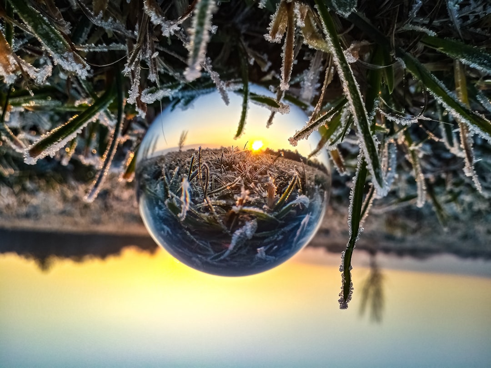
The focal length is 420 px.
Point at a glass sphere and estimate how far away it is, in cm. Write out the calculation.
Location: (230, 185)
Endpoints: (137, 160), (324, 210)
Size in the image = √((324 - 137)² + (210 - 160)²) = 194 px
Real size ≈ 8.0 cm
Depth = focal length · real size / size in the image = 420 · 8.0 / 194 = 17.3 cm
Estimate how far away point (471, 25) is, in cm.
18.4
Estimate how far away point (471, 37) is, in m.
0.181
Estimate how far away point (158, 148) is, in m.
0.181
